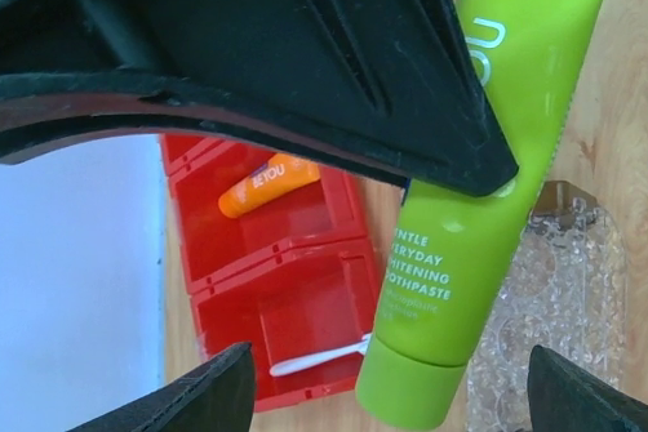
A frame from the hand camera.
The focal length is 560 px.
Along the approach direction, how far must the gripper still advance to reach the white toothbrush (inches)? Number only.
7.9
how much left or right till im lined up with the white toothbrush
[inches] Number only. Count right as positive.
-4.2
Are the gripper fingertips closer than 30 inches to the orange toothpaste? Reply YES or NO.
YES.
